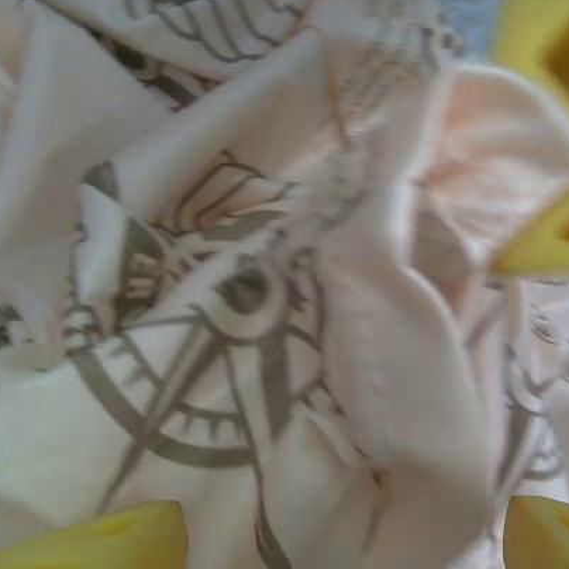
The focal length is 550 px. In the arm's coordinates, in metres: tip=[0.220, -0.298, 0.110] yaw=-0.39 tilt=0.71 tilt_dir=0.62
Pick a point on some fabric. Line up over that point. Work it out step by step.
Fabric: at (197, 221)
Spot straight below the gripper: (330, 523)
Error right in the picture: about -0.015 m
Error up in the picture: about 0.072 m
Picture right, in the arm's axes = (cos(yaw), sin(yaw)) = (cos(-0.39), sin(-0.39)) = (0.925, -0.380)
Picture up, in the arm's axes = (-sin(yaw), cos(yaw)) = (0.380, 0.925)
Move = error right * picture right + error up * picture up = -0.015 * (0.925, -0.380) + 0.072 * (0.380, 0.925) = (0.013, 0.072) m
Target = tip + move = (0.220, -0.298) + (0.013, 0.072) = (0.233, -0.226) m
Length of the move = sqrt(0.013^2 + 0.072^2) = 0.073 m
Lined up already (within 0.02 m)? 0.073 >= 0.02, so no
